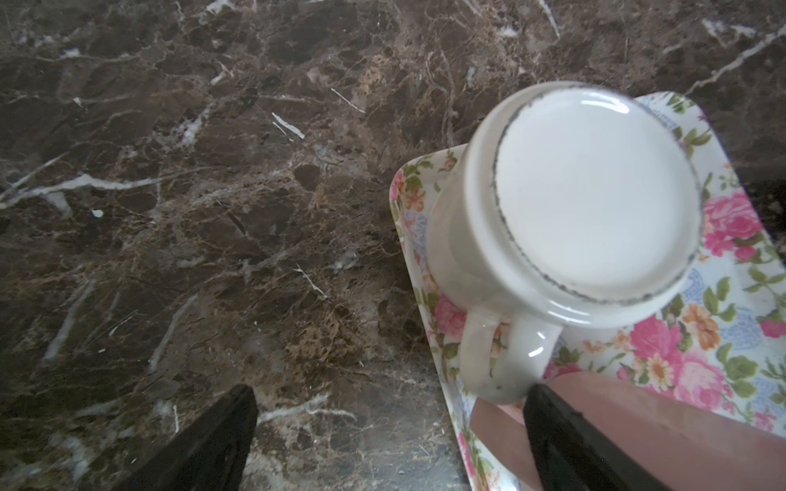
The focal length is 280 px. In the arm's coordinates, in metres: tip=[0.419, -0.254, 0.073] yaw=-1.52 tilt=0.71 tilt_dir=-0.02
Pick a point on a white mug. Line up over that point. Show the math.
White mug: pixel (563, 232)
Going straight down, the gripper lands at: (381, 371)
Gap right in the image ~ 0.054 m
Gap up in the image ~ 0.050 m
Image right, in the arm's axes = (cos(yaw), sin(yaw)) = (cos(-1.52), sin(-1.52)) = (0.051, -0.999)
Image up, in the arm's axes = (-sin(yaw), cos(yaw)) = (0.999, 0.051)
Move = gap right * image right + gap up * image up = 0.054 * (0.051, -0.999) + 0.050 * (0.999, 0.051) = (0.053, -0.051) m
Goal = tip + move = (0.419, -0.254) + (0.053, -0.051) = (0.472, -0.305) m
Length of the move = sqrt(0.053**2 + (-0.051)**2) = 0.074 m
Lined up before the move (within 0.02 m)? 0.074 >= 0.02, so no
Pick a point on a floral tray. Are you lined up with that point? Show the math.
Floral tray: pixel (705, 352)
Going straight down, the gripper lands at: (381, 371)
Gap right in the image ~ 0.193 m
Gap up in the image ~ 0.007 m
Image right, in the arm's axes = (cos(yaw), sin(yaw)) = (cos(-1.52), sin(-1.52)) = (0.051, -0.999)
Image up, in the arm's axes = (-sin(yaw), cos(yaw)) = (0.999, 0.051)
Move = gap right * image right + gap up * image up = 0.193 * (0.051, -0.999) + 0.007 * (0.999, 0.051) = (0.017, -0.192) m
Goal = tip + move = (0.419, -0.254) + (0.017, -0.192) = (0.436, -0.446) m
Length of the move = sqrt(0.017**2 + (-0.192)**2) = 0.193 m
Lined up (within 0.02 m)? 0.193 >= 0.02, so no
